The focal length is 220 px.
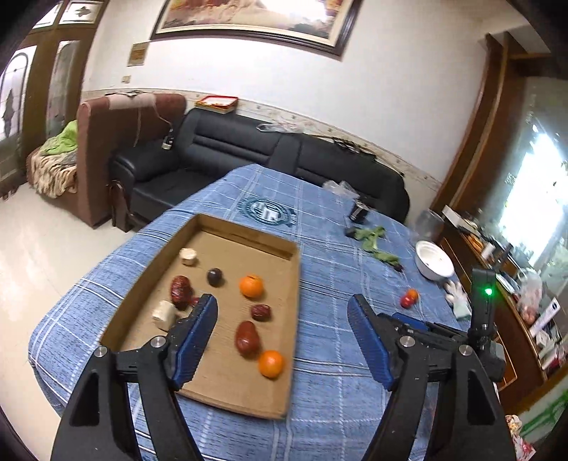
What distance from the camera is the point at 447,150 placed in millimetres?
1323

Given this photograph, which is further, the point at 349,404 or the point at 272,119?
the point at 272,119

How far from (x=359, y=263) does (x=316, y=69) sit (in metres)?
1.54

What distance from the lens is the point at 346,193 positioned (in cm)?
111.4

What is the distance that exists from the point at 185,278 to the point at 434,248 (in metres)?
0.70

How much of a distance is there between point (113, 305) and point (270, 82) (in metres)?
1.75

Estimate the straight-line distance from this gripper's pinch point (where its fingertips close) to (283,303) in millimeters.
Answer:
208

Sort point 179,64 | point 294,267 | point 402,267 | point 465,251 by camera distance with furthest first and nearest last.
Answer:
1. point 179,64
2. point 465,251
3. point 402,267
4. point 294,267

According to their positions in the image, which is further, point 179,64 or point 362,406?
point 179,64

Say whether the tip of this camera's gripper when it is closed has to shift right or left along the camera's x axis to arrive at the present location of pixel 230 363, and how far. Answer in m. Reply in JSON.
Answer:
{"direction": "left", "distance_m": 0.061}

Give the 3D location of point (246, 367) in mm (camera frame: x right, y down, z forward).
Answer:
(-42, 153, 223)

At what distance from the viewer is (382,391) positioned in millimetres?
235

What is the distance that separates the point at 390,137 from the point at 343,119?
0.39 meters

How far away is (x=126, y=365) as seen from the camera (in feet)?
0.20

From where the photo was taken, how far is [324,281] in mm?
405

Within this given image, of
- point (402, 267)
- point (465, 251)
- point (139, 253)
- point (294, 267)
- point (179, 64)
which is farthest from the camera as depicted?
point (179, 64)

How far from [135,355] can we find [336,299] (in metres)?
0.35

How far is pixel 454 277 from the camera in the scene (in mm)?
581

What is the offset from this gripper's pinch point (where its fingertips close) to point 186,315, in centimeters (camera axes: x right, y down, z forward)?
(-12.5, 6.5, 12.1)

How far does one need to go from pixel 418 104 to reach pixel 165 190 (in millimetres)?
1913

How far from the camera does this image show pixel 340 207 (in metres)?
0.74

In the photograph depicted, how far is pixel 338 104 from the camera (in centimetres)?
137.6

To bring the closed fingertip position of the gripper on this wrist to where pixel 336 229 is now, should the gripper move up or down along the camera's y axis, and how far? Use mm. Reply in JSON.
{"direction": "up", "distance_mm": 59}

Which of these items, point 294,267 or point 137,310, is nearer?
point 137,310

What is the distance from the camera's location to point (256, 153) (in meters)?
1.41

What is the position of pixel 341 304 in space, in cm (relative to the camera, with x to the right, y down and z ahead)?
(10.4, 11.7, 36.7)

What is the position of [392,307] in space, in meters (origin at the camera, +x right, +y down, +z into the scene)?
(0.228, 0.144, 0.397)
